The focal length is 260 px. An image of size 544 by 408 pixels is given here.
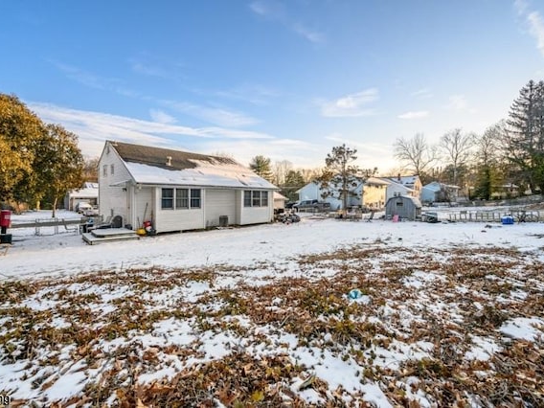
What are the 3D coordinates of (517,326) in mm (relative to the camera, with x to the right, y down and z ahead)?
(3486, 1737, 3769)

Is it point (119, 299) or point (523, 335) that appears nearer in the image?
point (523, 335)

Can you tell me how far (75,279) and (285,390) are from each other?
5.87m

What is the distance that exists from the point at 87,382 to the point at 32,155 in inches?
443

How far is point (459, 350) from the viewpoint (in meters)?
3.16

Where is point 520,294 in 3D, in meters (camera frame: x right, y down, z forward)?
(4.65, 1.70, 4.97)

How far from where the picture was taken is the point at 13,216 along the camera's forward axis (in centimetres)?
2787

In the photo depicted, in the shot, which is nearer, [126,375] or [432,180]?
[126,375]

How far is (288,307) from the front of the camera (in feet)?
14.0

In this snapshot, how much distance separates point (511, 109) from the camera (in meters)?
34.5

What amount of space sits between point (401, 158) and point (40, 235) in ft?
185

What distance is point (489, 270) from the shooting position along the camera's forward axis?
6.57 metres

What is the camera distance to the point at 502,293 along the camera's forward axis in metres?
5.03

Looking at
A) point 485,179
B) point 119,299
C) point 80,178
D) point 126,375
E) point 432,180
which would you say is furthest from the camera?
point 432,180

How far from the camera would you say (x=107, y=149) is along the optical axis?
15.6 metres

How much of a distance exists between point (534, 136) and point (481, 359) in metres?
30.0

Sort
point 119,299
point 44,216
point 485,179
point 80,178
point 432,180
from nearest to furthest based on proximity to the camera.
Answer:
1. point 119,299
2. point 80,178
3. point 44,216
4. point 485,179
5. point 432,180

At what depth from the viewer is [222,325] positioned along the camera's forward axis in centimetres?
366

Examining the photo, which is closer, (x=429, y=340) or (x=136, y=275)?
(x=429, y=340)

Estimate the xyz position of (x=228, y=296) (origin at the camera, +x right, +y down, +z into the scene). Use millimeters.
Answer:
(-814, 1702, 4729)

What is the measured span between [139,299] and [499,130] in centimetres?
4855

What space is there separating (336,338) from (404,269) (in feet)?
13.6

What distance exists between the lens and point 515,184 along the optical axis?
35.0 m
